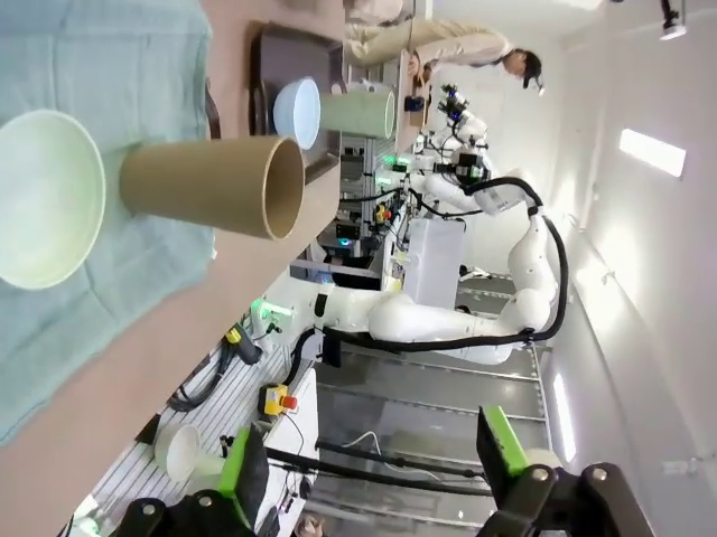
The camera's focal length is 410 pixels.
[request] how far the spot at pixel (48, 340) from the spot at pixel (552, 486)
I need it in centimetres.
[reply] That's roughly 36.2 cm.
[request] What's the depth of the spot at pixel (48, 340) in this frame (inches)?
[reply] The spot at pixel (48, 340) sits about 10.8 in away.
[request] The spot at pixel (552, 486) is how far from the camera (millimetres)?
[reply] 96 mm from the camera.
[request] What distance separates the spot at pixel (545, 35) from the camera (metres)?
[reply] About 3.935 m from the camera.
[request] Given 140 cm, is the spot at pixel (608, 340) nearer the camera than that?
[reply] No.
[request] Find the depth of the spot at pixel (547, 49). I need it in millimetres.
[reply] 4041 mm or so.
